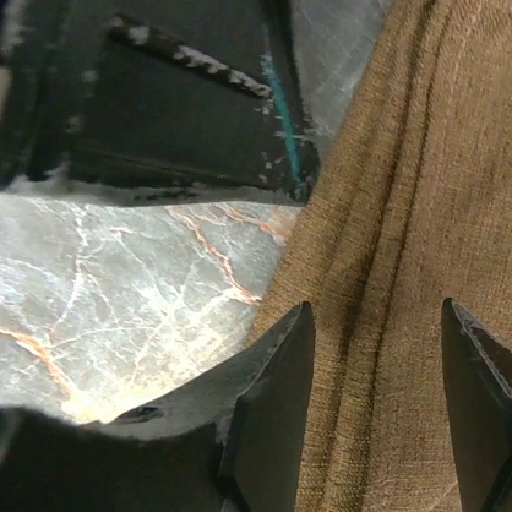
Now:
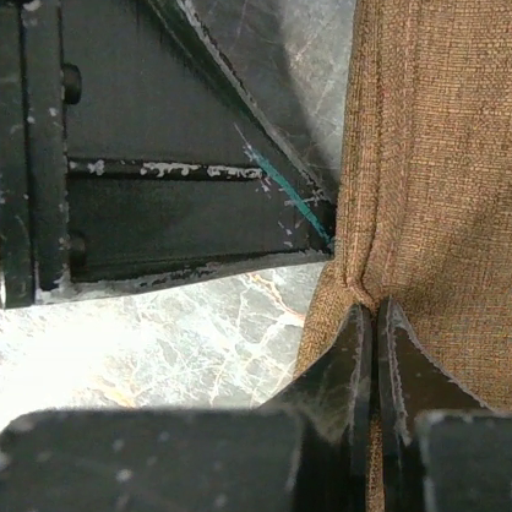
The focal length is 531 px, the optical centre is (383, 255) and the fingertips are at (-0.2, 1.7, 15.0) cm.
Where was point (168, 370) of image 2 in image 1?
[97, 325]
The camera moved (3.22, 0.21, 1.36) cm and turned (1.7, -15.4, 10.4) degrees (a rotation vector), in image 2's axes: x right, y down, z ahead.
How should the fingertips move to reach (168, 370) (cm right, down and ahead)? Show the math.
Match in image 1: (97, 325)
Lens distortion: small
Without the rotation = (97, 325) rotated by (-1.7, 15.4, -10.4) degrees = (276, 368)
Parallax in x = 276 - 168 = 108 px
Pixels from centre = 276 - 383 = -107 px
Depth = (focal length * move right - pixels from centre * move ahead) / parallax = (531 * 3.22 - (-107) * 1.36) / 108 = (1709.82 - (-145.52)) / 108 = 1855.34 / 108 = 17.2 cm
Right of the camera = (x - centre x) * depth / focal length = (168 - 383) * 17.2 / 531 = -7.0 cm
Down from the camera = (y - centre y) * depth / focal length = (370 - 255) * 17.2 / 531 = 3.7 cm
From the fingertips = (right, down, depth) - fingertips = (-7.0, 3.7, 17.2) - (-0.2, 1.7, 15.0) = (-6.8, 2.0, 2.2) cm
Between the fingers? no
